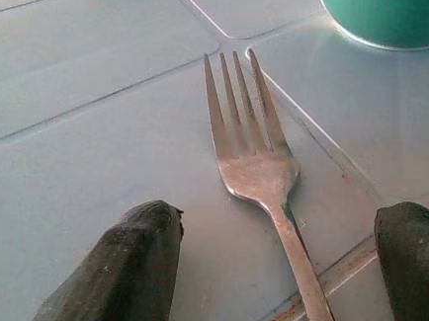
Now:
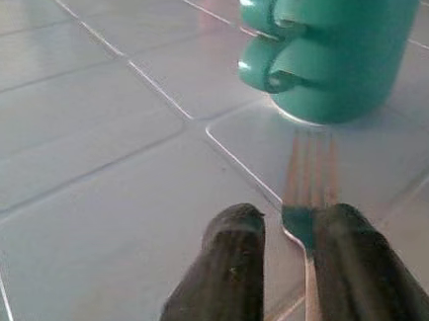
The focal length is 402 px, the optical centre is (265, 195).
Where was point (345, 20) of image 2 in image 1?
out of view
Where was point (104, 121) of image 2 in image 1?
[125, 40]
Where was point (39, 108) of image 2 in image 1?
[56, 24]
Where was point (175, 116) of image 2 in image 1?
[210, 35]
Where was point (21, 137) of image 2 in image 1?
[31, 56]
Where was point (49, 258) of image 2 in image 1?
[39, 199]
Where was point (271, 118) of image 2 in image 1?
[328, 39]
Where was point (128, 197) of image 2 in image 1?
[142, 129]
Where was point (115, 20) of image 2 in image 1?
out of view
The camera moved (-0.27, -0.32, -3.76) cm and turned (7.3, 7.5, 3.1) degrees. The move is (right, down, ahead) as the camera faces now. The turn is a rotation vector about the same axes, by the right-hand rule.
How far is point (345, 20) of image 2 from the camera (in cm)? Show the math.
Same point in image 1: out of view, so can't triangulate
Depth ≈ 16.5 cm
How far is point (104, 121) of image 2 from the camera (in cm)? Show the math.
Same point in image 1: (125, 40)
Lens distortion: small
Without the rotation = (125, 40) rotated by (-7.3, -7.5, -3.1) degrees = (63, 99)
Shift in x = 63 − 104 = -41 px
Pixels from centre = 63 − 265 = -202 px
Depth = (focal length × move right − pixels from centre × move ahead) / shift = (402 × (-0.27) − (-202) × (-3.76)) / (-41) = (-108.54 − 759.52) / (-41) = -868.06 / (-41) = 21.2 cm
